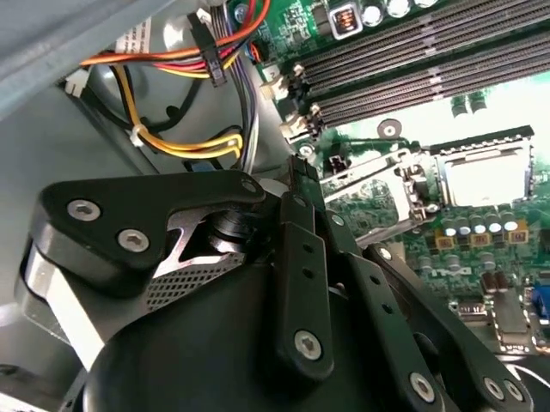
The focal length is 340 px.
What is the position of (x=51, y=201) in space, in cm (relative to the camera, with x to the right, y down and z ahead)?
(-4.6, -0.1, 7.0)

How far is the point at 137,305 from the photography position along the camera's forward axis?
0.238 ft

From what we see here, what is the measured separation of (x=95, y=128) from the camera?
199 mm

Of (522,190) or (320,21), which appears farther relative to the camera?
(522,190)

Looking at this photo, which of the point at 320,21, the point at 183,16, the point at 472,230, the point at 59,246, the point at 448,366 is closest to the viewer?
the point at 59,246

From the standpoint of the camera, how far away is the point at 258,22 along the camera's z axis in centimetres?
12.2

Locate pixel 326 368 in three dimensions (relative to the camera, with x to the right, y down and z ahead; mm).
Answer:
(9, 30, 62)

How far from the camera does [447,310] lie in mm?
104

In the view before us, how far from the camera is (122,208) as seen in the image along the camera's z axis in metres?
0.079

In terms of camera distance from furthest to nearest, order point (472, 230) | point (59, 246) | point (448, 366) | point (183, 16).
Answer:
point (472, 230), point (183, 16), point (448, 366), point (59, 246)

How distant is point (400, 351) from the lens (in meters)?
0.072

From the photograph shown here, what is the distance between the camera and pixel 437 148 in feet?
0.544

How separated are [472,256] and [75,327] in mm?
221

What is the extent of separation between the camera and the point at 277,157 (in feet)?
0.672

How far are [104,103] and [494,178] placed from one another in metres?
0.218

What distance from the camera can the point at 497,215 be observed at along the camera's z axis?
185 millimetres

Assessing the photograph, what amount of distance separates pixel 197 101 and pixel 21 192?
0.098 metres

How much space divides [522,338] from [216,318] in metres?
0.222

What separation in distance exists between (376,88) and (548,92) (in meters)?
0.068

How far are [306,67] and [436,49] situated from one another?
0.052m

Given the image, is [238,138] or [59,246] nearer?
[59,246]

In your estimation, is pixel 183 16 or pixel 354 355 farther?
pixel 183 16

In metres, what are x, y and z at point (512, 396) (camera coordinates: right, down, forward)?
(0.056, 0.046, 0.080)
